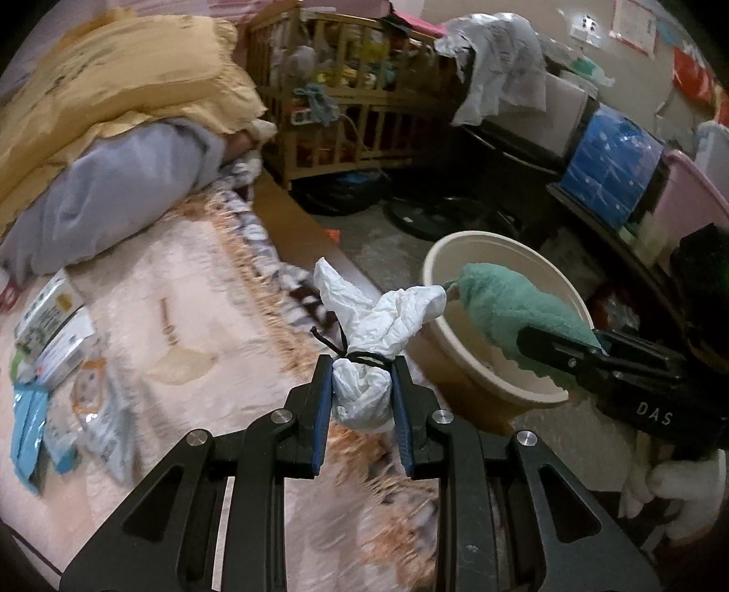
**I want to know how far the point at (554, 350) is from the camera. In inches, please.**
Maybe 4.7 in.

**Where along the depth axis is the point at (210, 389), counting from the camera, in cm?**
Around 18.4 cm.

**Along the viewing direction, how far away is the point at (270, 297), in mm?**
About 244 mm.

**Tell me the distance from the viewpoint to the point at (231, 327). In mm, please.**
Roughly 223 mm from the viewpoint.

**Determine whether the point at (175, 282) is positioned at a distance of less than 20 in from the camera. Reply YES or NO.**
YES

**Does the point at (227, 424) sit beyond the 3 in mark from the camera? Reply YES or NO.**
YES

